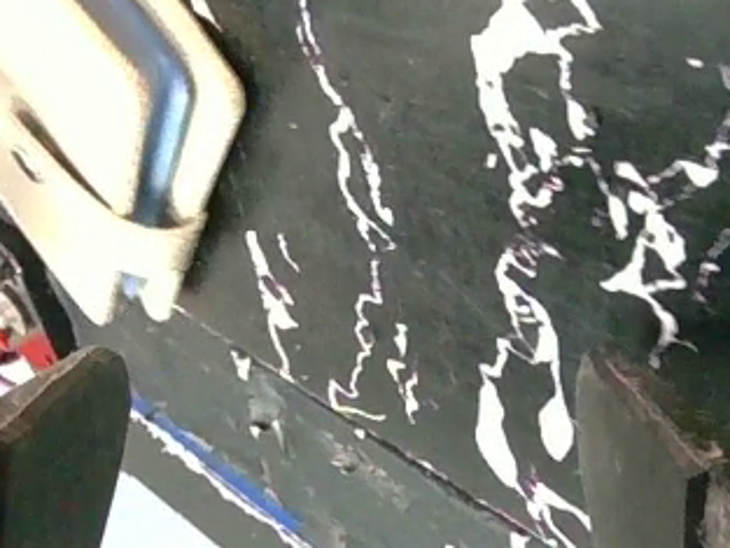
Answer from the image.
the spot at (292, 101) depth estimate: 182 millimetres
the spot at (54, 511) vs the spot at (166, 150) closest: the spot at (54, 511)
the spot at (176, 269) depth value: 237 millimetres
the spot at (544, 159) z-depth: 143 millimetres
depth of the spot at (201, 5): 187 millimetres
the spot at (574, 108) depth (from camera): 133 millimetres
